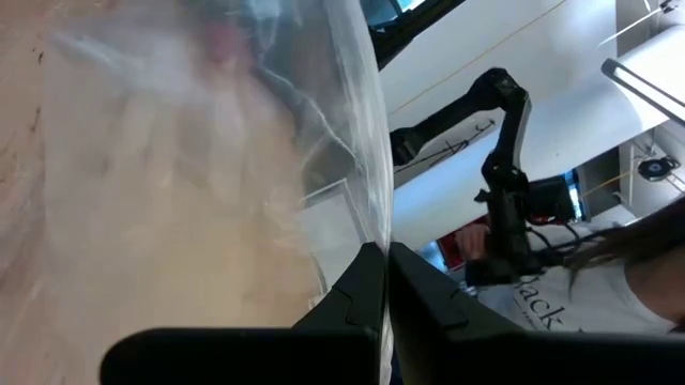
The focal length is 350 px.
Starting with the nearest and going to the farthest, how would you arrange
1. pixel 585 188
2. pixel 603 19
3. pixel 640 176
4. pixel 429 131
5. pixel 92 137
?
pixel 92 137 < pixel 429 131 < pixel 603 19 < pixel 640 176 < pixel 585 188

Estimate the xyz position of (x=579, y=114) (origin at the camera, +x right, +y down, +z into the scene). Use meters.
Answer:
(1.735, -0.605, 2.543)

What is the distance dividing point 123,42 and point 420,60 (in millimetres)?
2947

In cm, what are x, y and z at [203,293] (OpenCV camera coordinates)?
(-11.5, 7.9, 28.1)

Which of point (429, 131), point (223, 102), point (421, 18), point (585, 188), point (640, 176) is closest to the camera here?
point (223, 102)

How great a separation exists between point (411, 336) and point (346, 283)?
0.71 inches

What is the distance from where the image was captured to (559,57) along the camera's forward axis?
3006 millimetres

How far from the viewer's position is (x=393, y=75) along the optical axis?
304.4 cm

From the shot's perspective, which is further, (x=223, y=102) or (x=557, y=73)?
(x=557, y=73)

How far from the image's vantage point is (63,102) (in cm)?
26.1

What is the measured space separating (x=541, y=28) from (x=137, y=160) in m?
3.418

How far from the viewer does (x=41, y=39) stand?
10.78 inches

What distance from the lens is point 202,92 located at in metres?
0.359

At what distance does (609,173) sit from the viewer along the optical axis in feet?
12.188

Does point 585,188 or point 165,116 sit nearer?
point 165,116

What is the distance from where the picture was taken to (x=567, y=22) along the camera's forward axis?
9.304 feet

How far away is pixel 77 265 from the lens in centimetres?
21.0

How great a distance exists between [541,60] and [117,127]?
3.517m

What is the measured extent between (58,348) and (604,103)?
319.3 cm

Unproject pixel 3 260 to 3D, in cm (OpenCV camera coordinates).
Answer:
(-18.2, 3.4, 18.3)

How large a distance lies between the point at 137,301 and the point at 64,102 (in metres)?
0.164

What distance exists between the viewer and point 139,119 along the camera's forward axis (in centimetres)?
30.7

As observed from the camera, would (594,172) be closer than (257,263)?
No
